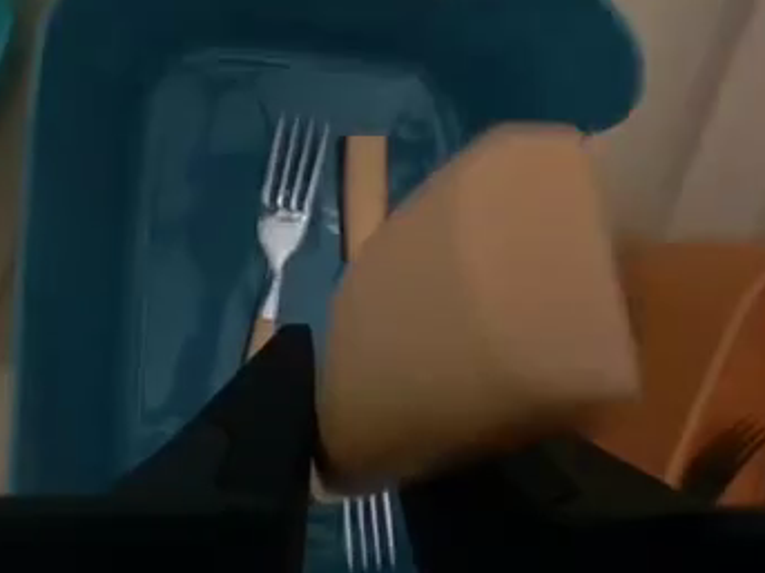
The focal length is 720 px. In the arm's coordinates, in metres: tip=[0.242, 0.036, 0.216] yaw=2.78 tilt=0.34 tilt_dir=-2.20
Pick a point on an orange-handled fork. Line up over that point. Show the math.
Orange-handled fork: at (471, 315)
Where the gripper would land: (274, 270)
Gap right in the image ≈ 0.000 m
Gap up in the image ≈ 0.015 m (as if seen from straight overhead; perspective puts the point's pixel below the landing spot)
Image right, in the arm's axes = (cos(yaw), sin(yaw)) = (cos(2.78), sin(2.78)) = (-0.935, 0.354)
Image up, in the arm's axes = (-sin(yaw), cos(yaw)) = (-0.354, -0.935)
Move = gap right × image right + gap up × image up = 0.000 × (-0.935, 0.354) + 0.015 × (-0.354, -0.935) = (-0.005, -0.014) m
New position = tip + move = (0.242, 0.036) + (-0.005, -0.014) = (0.237, 0.022) m
Distance to move = √((-0.005)² + (-0.014)²) = 0.015 m
Lined up before moving (within 0.02 m)? 0.015 < 0.02, so yes
